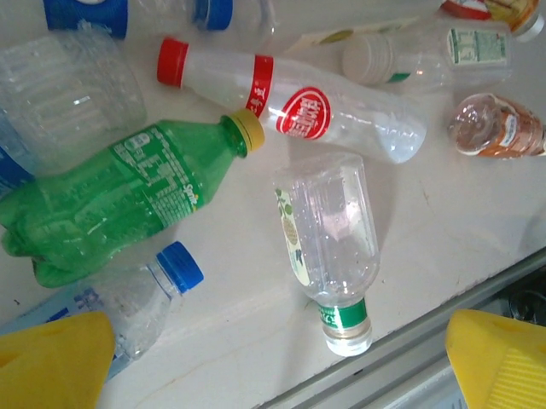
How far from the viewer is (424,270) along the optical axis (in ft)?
1.14

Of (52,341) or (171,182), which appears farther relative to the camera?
(171,182)

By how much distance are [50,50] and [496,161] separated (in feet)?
1.44

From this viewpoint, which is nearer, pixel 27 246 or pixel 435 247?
pixel 27 246

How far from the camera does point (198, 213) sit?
25.4 cm

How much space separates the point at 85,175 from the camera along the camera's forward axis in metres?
0.18

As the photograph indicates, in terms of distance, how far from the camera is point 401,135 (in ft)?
0.84

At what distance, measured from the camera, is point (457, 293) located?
0.37m

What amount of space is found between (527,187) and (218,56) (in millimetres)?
411

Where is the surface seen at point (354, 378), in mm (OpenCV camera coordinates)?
(76, 165, 314)

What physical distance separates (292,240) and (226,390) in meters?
0.14

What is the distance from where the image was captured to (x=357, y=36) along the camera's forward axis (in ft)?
0.88

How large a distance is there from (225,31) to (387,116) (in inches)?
5.39

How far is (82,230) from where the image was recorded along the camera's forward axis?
0.18 m

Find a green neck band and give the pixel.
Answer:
[344,314]

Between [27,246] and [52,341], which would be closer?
[52,341]

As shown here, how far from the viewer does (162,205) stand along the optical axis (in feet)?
0.62

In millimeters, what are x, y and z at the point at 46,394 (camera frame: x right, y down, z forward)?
(-48, 40, 70)
